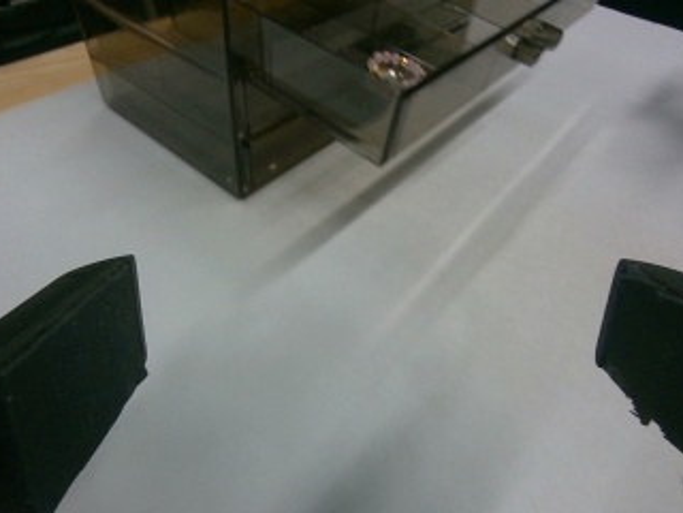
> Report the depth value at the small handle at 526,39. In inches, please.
~8.4 in.
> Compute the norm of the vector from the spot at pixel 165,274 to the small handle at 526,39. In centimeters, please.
~19.8 cm.
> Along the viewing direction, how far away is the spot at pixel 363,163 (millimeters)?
~279 mm.
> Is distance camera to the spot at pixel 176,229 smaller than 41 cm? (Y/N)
Y.
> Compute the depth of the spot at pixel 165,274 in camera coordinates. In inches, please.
~8.4 in.
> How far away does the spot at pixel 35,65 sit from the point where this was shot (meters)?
~0.357 m.
